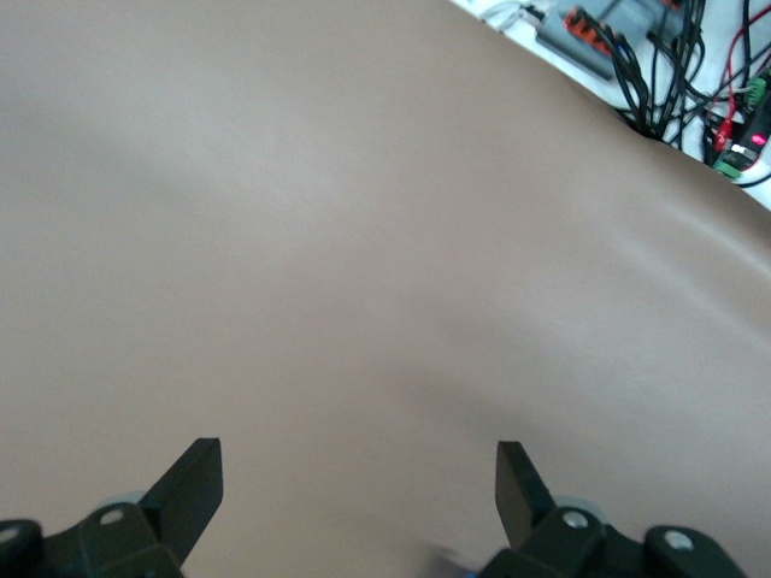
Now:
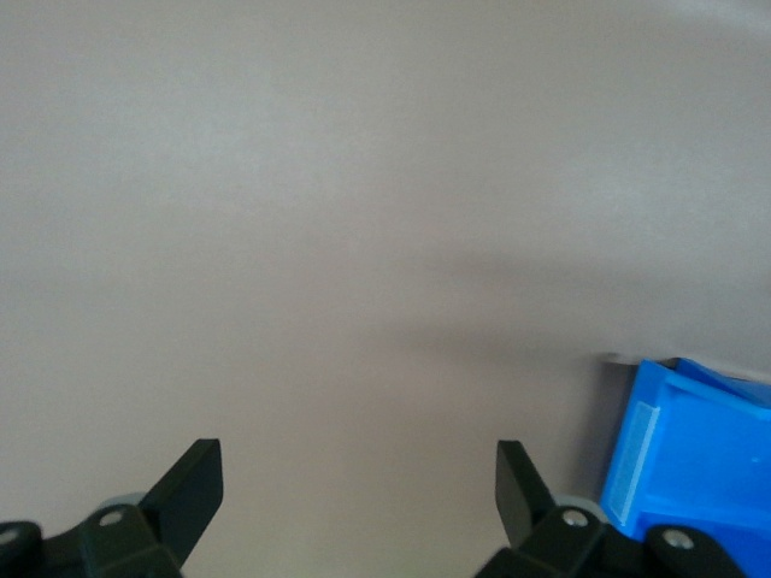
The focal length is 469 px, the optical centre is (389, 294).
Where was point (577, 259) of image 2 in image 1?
[449, 437]
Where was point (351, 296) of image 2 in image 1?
[204, 381]
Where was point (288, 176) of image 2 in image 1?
[188, 235]
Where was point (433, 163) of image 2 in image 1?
[340, 283]
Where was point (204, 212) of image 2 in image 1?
[85, 233]
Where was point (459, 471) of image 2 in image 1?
out of view
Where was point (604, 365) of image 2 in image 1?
[437, 553]
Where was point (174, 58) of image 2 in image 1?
[117, 69]
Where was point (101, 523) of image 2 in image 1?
on the gripper
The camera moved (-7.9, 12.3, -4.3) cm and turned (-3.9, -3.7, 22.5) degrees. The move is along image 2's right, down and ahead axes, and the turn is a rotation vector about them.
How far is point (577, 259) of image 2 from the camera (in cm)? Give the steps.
Same point in image 1: (449, 437)
Lens distortion: small
Corrected for the turn = (449, 437) rotated by (3.9, 3.7, -22.5) degrees = (522, 366)
Parallax in y = 366 − 259 = 107 px
Pixels from centre = 366 − 294 = 72 px
Depth = (focal length × move down − pixels from centre × move ahead) / parallax = (469 × 12.3 − 72 × (-4.3)) / 107 = (5768.7 − (-309.6)) / 107 = 6078.3 / 107 = 56.8 cm
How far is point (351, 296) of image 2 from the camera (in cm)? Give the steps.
Same point in image 1: (204, 381)
Lens distortion: small
Corrected for the turn = (204, 381) rotated by (3.9, 3.7, -22.5) degrees = (279, 404)
Parallax in y = 404 − 296 = 108 px
Pixels from centre = 404 − 294 = 110 px
Depth = (focal length × move down − pixels from centre × move ahead) / parallax = (469 × 12.3 − 110 × (-4.3)) / 108 = (5768.7 − (-473)) / 108 = 6241.7 / 108 = 57.8 cm
